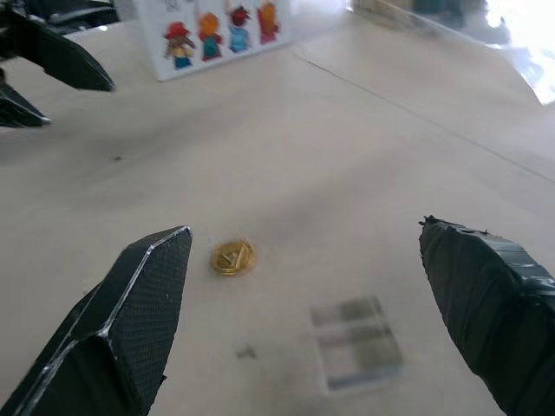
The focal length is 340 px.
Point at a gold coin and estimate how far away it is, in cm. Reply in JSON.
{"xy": [234, 256], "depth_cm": 19.9}
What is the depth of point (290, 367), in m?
0.15
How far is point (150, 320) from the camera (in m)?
0.07
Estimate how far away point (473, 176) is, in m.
0.24
